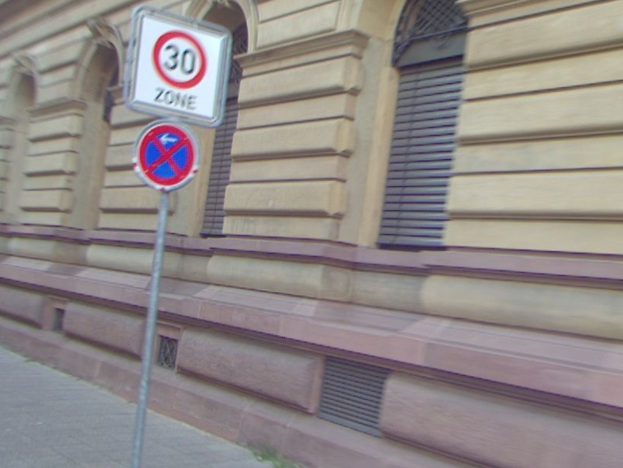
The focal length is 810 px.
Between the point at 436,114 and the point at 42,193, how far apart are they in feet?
26.3

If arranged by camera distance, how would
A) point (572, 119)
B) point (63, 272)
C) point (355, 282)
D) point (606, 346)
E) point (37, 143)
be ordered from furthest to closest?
point (37, 143) → point (63, 272) → point (355, 282) → point (572, 119) → point (606, 346)

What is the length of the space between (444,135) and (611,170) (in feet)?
7.10

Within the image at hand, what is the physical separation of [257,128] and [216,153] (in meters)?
1.76

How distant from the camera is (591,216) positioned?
16.5 feet

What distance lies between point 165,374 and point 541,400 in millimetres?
4891

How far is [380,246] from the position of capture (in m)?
7.40

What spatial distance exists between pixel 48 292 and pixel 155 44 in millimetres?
7265

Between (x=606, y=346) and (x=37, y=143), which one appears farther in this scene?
(x=37, y=143)

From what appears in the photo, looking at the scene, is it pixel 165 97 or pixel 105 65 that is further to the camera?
pixel 105 65

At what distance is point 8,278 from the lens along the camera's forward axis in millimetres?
13703

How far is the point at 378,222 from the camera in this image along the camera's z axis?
742 cm

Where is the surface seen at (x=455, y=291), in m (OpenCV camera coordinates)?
(1.05, 0.39, 5.77)

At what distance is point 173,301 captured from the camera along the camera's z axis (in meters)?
8.85

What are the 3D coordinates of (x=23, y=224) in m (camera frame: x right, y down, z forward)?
(-5.03, -0.12, 15.25)

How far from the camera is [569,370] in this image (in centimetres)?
468

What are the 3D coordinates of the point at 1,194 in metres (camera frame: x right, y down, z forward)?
(-5.38, -0.62, 15.23)

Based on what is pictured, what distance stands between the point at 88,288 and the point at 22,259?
314cm

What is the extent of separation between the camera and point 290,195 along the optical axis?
7721mm

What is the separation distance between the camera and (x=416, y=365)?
19.2 ft

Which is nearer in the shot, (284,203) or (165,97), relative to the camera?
(165,97)

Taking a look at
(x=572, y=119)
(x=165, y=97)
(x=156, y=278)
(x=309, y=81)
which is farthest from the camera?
(x=156, y=278)

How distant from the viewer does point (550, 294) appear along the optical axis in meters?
5.11
